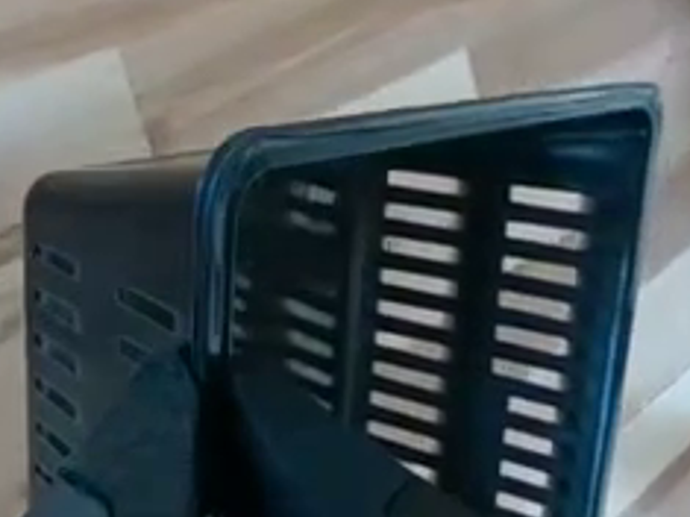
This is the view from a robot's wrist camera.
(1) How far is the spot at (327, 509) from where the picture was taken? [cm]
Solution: 7.1 cm
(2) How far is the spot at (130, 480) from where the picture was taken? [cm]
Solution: 7.2 cm
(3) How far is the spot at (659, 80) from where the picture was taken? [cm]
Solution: 45.4 cm
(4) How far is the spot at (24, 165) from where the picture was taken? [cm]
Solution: 23.8 cm
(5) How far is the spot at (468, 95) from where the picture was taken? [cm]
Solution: 36.3 cm
